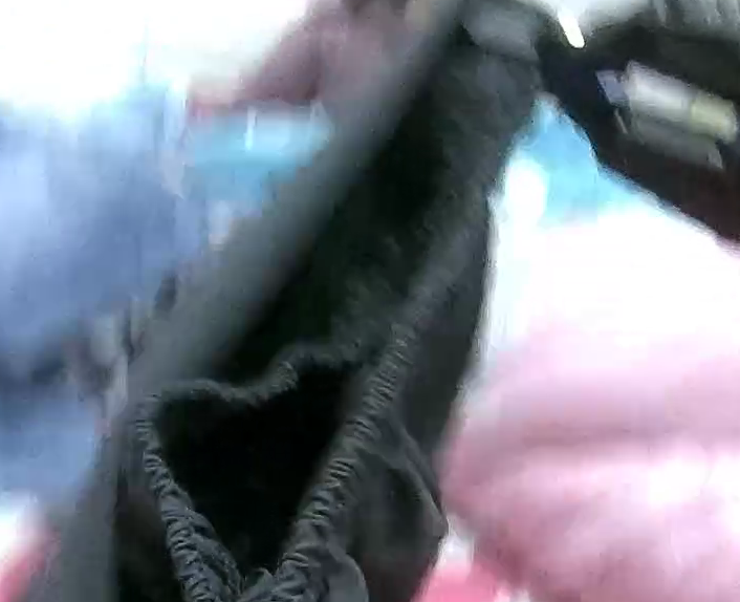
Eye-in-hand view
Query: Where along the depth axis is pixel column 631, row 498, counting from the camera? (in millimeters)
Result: around 575 millimeters
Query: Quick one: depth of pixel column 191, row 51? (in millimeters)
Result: around 1361 millimeters
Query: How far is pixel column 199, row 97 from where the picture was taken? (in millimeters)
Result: around 1394 millimeters
